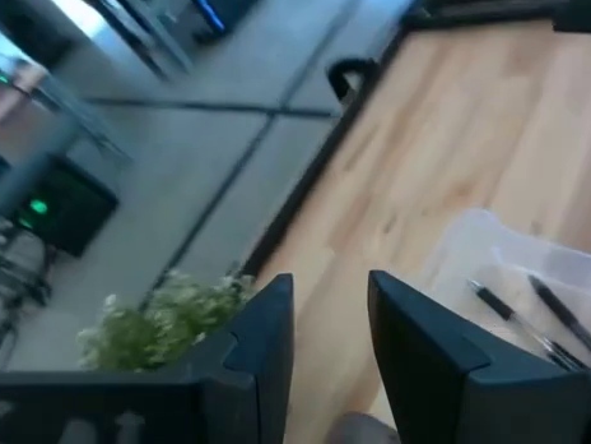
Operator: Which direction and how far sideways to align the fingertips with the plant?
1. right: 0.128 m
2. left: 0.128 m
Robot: 2
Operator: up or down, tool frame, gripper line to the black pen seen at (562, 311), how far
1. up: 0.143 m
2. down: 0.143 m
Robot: 2
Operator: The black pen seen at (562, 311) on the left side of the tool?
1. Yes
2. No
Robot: 2
